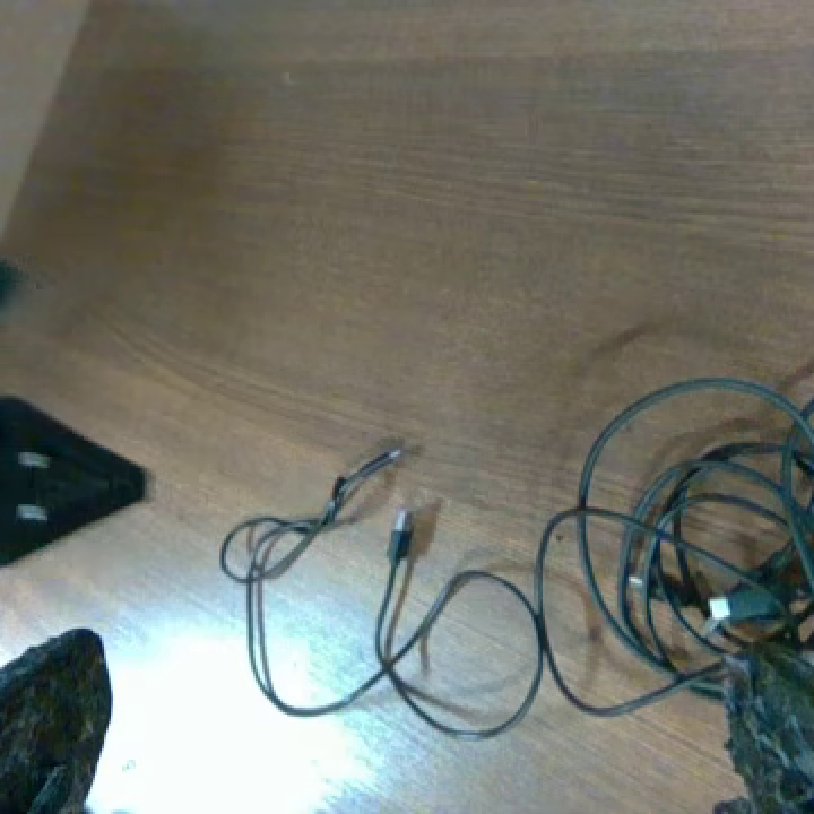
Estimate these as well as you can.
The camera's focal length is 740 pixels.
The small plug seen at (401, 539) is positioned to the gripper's left.
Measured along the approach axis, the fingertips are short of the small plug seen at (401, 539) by 11.2 in.
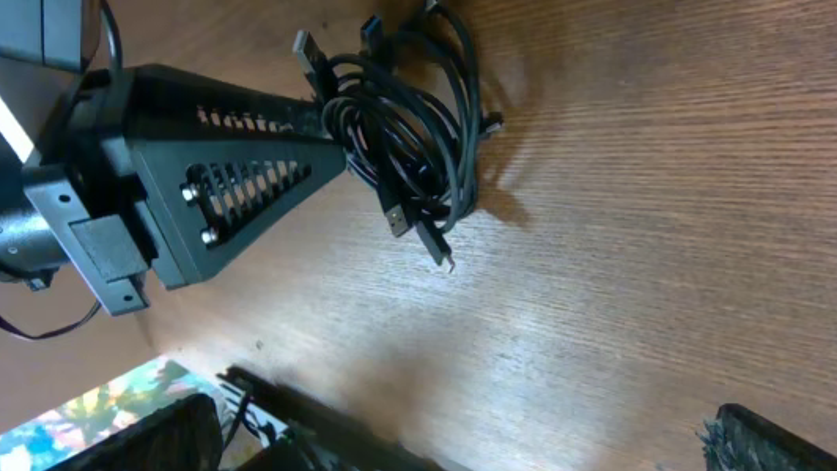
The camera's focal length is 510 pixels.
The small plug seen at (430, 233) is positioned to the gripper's left.
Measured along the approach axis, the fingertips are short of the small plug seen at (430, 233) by 6.2 in.
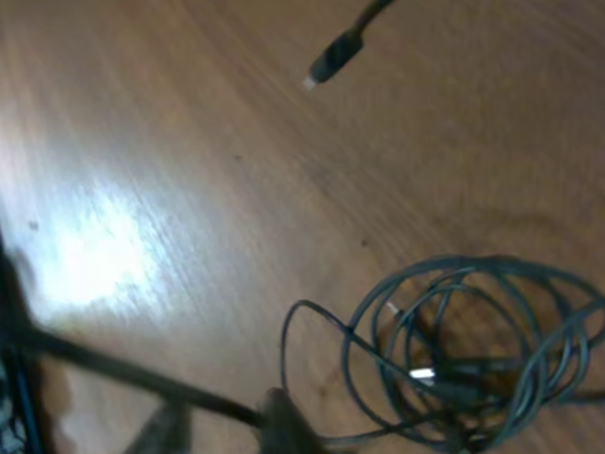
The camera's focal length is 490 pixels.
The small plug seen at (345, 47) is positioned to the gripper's right.
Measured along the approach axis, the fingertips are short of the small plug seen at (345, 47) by 12.9 in.
